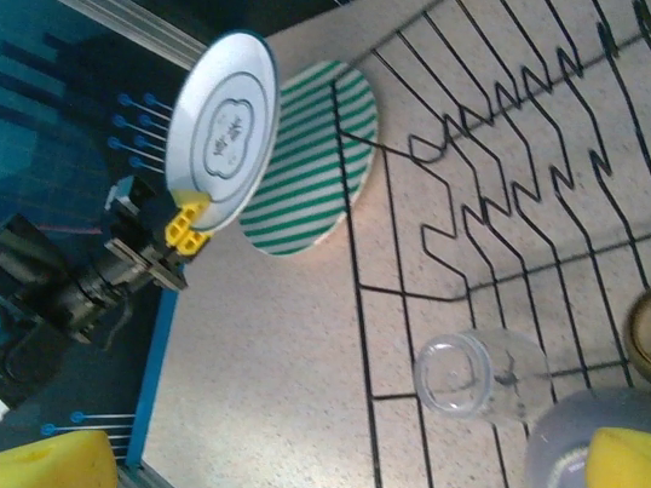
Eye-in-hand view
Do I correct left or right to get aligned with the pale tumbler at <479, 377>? right
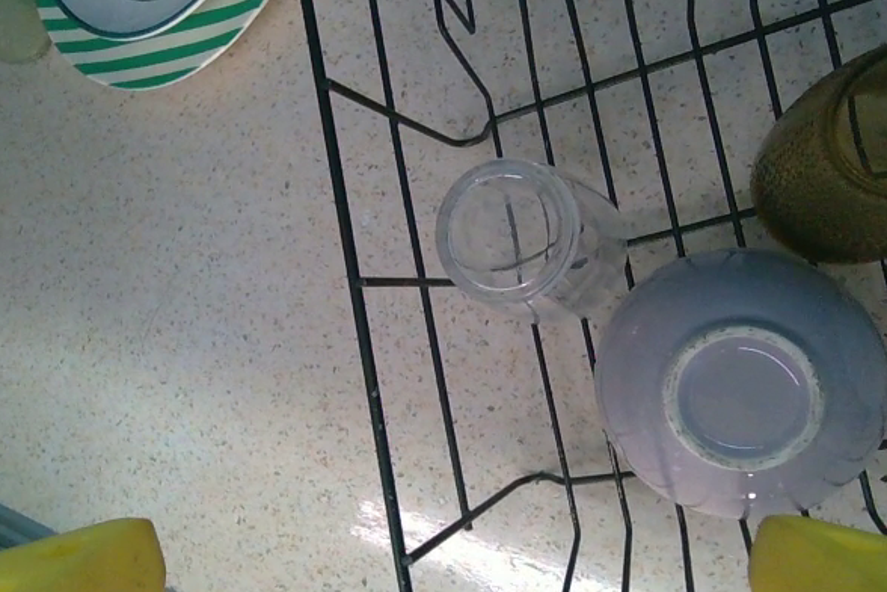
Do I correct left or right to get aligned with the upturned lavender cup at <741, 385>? right
